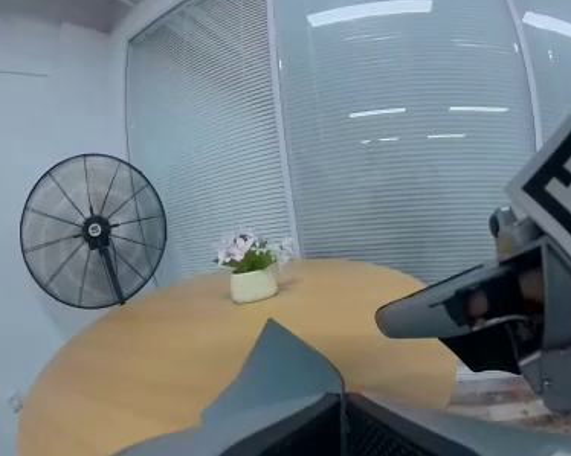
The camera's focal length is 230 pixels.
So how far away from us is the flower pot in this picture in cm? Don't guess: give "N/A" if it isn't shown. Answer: 58.2 centimetres
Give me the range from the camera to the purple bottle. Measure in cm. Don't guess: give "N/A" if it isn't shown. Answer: N/A
